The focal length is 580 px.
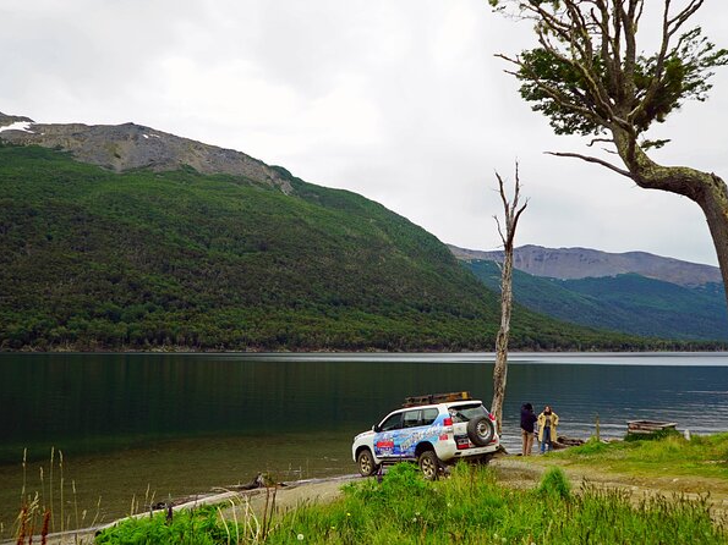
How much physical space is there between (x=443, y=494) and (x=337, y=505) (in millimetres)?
1921

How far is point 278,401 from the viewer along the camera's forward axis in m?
61.3

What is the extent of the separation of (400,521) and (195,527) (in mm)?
3026

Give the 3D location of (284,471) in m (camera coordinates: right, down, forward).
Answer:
(-3.88, 9.71, 28.41)

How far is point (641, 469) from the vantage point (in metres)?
18.0

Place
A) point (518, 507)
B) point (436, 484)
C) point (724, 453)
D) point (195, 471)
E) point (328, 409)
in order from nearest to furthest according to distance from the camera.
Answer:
point (518, 507) < point (436, 484) < point (724, 453) < point (195, 471) < point (328, 409)

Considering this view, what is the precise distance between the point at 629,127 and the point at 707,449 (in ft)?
35.8

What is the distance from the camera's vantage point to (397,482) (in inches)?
424

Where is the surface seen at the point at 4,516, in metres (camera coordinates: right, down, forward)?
(-12.24, 8.31, 19.78)

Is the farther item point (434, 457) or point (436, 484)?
point (434, 457)

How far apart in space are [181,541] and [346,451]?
29.2 m

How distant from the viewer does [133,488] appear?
2427 cm

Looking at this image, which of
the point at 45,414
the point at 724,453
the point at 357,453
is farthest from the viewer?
the point at 45,414

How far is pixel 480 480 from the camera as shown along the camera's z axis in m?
11.3

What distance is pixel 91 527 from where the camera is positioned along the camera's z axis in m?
17.4

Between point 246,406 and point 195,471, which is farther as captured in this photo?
point 246,406

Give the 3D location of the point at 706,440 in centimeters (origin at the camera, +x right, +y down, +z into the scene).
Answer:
(1247, 613, 2123)

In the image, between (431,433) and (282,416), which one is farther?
(282,416)

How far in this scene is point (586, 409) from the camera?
60829mm

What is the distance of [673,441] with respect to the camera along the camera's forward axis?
22.2 metres

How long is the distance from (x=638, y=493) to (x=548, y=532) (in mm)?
8705

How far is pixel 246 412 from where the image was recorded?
2058 inches

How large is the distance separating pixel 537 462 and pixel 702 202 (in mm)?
10815
